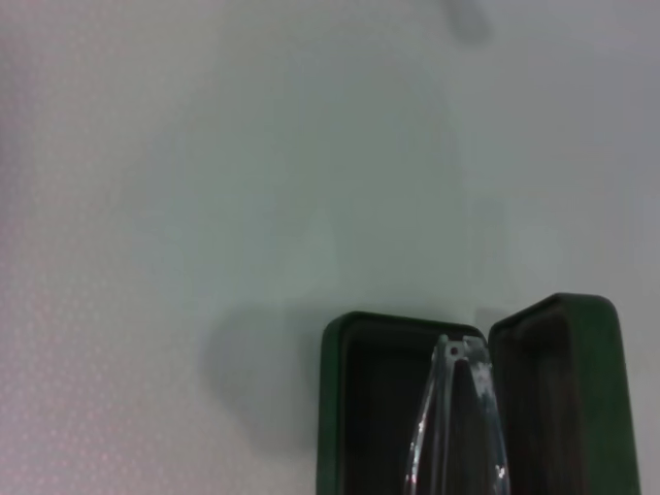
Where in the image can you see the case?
(345, 414)

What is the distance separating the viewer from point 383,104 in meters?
0.279

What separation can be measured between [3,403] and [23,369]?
0.011 m

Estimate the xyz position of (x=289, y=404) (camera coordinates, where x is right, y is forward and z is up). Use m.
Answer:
(-0.017, 0.221, -0.055)

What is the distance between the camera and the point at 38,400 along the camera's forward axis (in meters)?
0.191

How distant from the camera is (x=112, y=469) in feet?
0.635

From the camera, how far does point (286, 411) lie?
0.723 ft

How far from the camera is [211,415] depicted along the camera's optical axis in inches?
8.26

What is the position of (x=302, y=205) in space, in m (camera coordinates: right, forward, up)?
(-0.014, 0.248, 0.017)

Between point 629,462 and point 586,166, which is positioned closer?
point 629,462

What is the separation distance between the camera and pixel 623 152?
33.6 centimetres

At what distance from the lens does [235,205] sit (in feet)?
0.772

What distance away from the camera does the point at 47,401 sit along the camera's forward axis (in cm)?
19.2

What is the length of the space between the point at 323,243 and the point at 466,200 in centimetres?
7.5

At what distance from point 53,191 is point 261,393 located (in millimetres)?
98

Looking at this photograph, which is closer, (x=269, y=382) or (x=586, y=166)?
(x=269, y=382)

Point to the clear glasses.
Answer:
(442, 423)

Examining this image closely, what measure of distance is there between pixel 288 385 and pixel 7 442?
0.290ft
